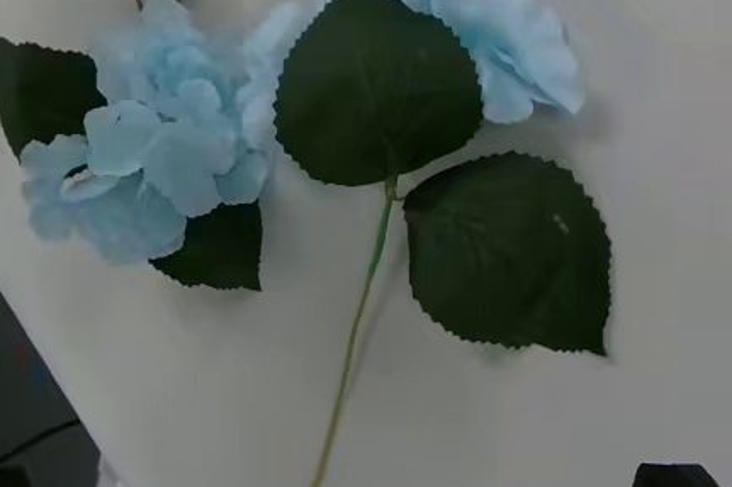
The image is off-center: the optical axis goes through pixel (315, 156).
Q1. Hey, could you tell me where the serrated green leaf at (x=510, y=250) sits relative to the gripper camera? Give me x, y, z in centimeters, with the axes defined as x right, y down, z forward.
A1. [8.3, 4.0, 28.4]

